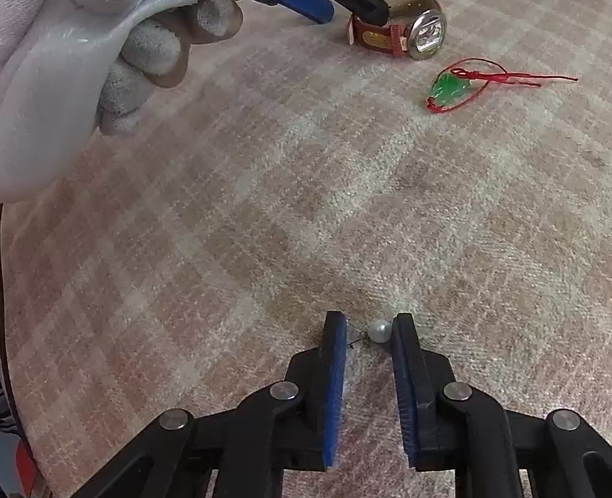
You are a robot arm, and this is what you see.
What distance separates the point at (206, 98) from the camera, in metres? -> roughly 0.202 m
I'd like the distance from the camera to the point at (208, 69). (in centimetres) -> roughly 21.5 cm
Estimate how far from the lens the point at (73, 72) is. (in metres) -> roughly 0.095 m
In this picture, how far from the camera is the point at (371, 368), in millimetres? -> roughly 120 mm
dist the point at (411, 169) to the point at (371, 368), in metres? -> roughly 0.084 m
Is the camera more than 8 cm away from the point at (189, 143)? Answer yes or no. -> yes
